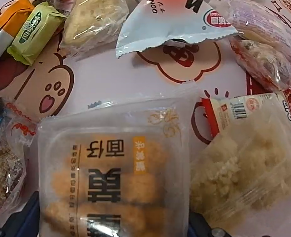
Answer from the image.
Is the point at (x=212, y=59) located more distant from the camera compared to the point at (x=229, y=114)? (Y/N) Y
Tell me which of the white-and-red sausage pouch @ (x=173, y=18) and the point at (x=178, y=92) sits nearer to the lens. white-and-red sausage pouch @ (x=173, y=18)
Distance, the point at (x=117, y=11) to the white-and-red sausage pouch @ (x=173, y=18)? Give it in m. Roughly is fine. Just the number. 0.04
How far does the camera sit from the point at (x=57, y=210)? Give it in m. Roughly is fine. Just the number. 0.08
